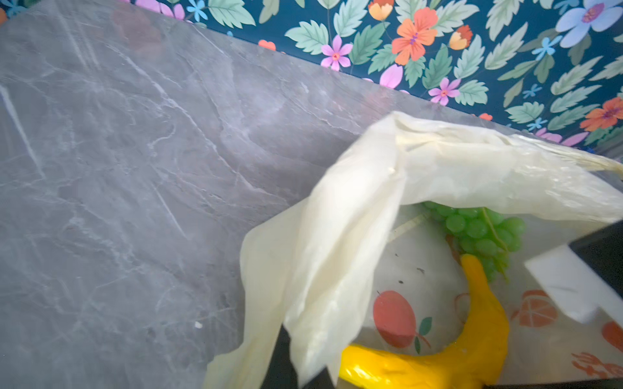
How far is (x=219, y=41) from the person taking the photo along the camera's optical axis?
358 mm

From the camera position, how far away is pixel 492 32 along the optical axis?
1.236 ft

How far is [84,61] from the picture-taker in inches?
10.45

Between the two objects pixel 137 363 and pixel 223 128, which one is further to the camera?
pixel 223 128

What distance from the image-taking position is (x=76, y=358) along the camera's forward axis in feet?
0.46

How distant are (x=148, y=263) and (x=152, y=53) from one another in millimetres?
281

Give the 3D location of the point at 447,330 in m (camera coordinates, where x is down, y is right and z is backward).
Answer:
(0.124, 0.144, -0.212)

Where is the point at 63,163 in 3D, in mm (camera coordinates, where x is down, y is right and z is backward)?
(-27, -217, -199)

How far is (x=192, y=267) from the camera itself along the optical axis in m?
0.18

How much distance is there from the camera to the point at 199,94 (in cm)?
28.5

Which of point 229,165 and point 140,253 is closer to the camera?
point 140,253

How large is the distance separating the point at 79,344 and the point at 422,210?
0.34 metres

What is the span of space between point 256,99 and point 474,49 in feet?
1.34

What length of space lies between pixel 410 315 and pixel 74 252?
293 mm

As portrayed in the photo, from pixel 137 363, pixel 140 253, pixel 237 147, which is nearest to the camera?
pixel 137 363

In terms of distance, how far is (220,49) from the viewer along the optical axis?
348 millimetres

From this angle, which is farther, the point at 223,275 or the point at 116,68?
the point at 116,68

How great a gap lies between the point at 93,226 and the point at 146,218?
0.122 feet

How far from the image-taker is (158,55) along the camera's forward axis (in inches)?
11.96

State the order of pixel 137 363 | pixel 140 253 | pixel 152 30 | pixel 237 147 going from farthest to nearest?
pixel 152 30, pixel 237 147, pixel 140 253, pixel 137 363

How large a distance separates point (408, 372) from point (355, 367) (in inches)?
1.70

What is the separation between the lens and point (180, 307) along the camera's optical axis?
0.17 meters

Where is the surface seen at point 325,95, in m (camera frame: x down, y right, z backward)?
(-0.153, 0.041, -0.358)
